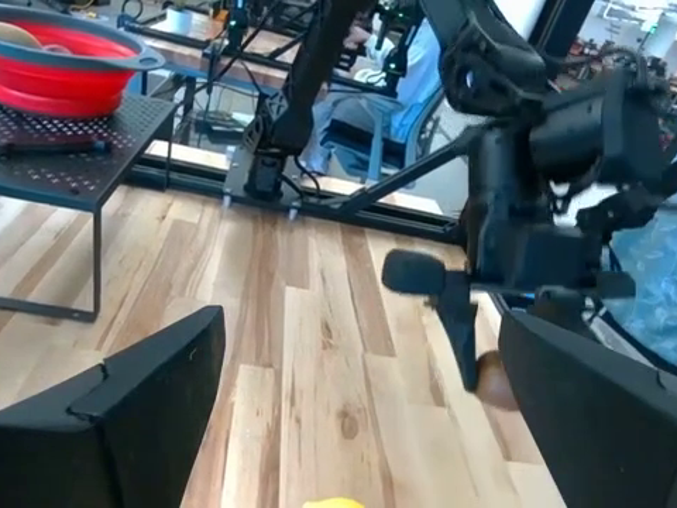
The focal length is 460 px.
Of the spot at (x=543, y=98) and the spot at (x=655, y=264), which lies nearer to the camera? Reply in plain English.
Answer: That would be the spot at (x=543, y=98).
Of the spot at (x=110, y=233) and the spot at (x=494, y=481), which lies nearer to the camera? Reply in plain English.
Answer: That would be the spot at (x=494, y=481).
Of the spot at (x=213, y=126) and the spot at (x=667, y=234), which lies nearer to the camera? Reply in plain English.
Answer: That would be the spot at (x=667, y=234).
